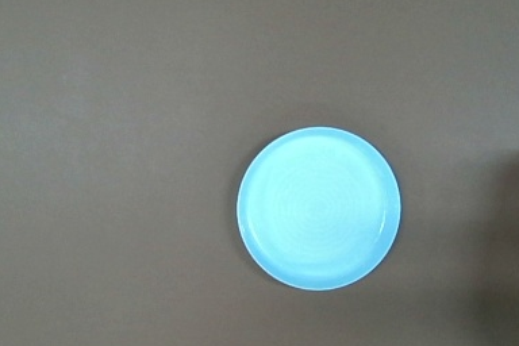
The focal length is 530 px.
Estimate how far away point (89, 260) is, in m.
0.61
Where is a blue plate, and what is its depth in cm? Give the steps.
Position in the image: (319, 204)
Endpoints: (261, 266), (376, 150)
Apparent size = sqrt((376 - 261)**2 + (266 - 150)**2) = 163 px
True size ~ 18.6 cm
Distance from the camera = focal length * true size / apparent size = 530 * 18.6 / 163 = 60.5 cm
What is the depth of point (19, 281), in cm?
61.5
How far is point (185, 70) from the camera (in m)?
0.60
